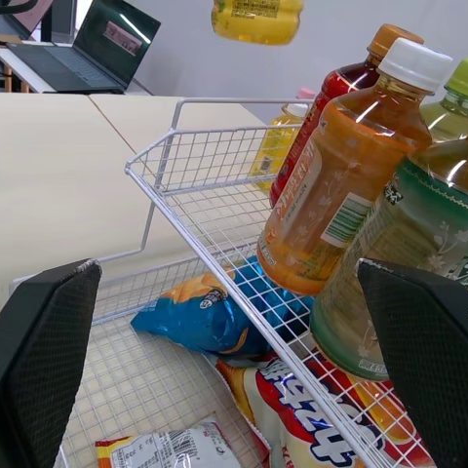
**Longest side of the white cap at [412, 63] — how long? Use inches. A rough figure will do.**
1in.

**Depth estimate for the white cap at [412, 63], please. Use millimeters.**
169mm.

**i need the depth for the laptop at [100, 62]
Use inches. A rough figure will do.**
47in.

